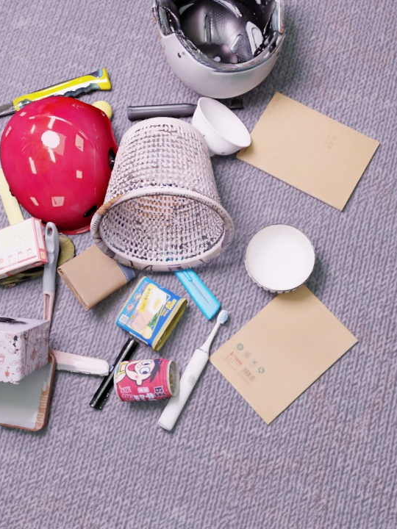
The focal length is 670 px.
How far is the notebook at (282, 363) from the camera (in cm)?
113.3
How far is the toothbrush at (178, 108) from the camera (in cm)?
123.6
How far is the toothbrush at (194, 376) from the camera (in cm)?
112.8
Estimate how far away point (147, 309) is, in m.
1.11
